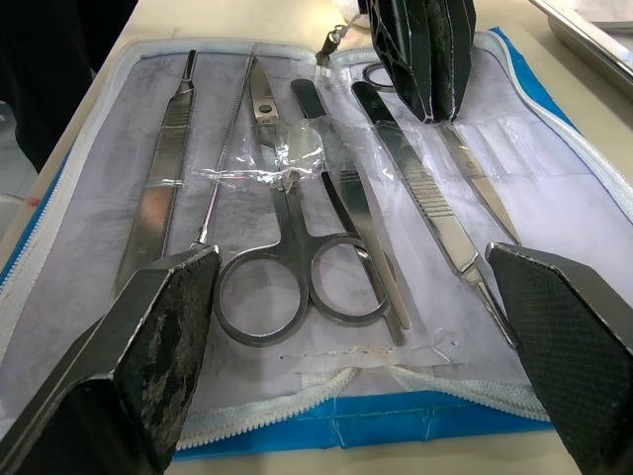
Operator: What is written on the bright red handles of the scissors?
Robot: The scissors' handles aren't red; they are plain grey metal.
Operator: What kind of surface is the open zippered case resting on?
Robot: It is resting on a pale cream or beige tabletop.
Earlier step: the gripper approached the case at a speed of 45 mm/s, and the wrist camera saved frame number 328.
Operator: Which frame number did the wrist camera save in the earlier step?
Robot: Frame 328
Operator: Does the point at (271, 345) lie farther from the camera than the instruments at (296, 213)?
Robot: no
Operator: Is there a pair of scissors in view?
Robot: Yes, there is.
